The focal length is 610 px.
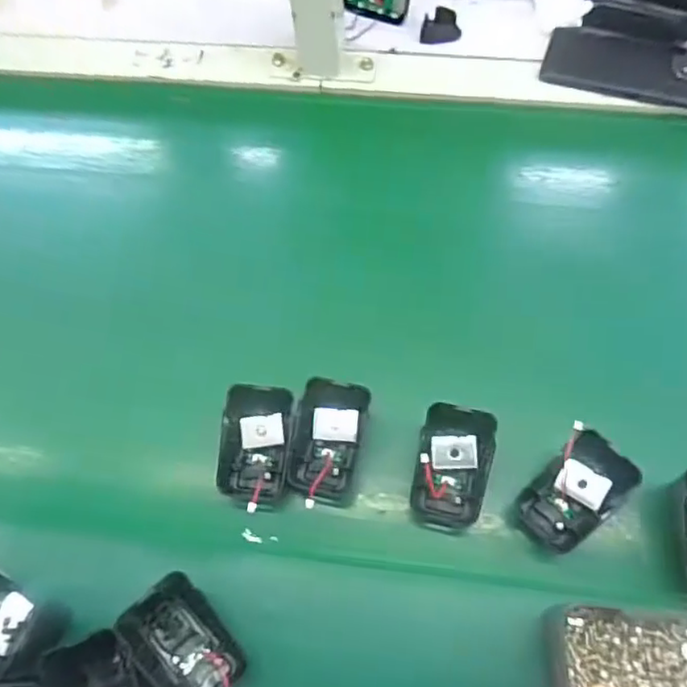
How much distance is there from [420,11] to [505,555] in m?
0.50

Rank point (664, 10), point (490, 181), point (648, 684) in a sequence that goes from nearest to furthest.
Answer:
point (648, 684)
point (664, 10)
point (490, 181)

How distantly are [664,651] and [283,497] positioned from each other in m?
0.23

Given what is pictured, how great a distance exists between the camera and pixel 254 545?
16.09 inches

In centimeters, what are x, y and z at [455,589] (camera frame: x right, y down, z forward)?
(7.5, 16.4, 41.2)

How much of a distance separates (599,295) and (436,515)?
0.61m

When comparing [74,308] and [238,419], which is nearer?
[238,419]

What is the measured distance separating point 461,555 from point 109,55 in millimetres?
550

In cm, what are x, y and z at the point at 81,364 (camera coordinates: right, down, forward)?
(-68.3, 5.4, 162.5)

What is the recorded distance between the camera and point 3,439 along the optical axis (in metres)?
1.49

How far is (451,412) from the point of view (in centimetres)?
38.1

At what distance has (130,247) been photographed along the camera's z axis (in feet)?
5.38

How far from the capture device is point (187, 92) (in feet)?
1.90

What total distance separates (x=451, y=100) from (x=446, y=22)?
0.08 m

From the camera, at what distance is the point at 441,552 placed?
412 mm

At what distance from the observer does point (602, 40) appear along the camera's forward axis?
1.832ft

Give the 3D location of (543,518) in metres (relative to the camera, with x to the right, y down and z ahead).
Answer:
(0.122, 0.107, 0.374)

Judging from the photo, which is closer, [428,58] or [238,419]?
[238,419]

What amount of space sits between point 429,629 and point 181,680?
16.0 centimetres

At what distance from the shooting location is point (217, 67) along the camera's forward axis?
574 millimetres

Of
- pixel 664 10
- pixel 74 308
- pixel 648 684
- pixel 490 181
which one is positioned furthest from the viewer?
pixel 74 308

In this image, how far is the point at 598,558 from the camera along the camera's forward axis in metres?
0.38

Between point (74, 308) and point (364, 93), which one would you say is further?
point (74, 308)
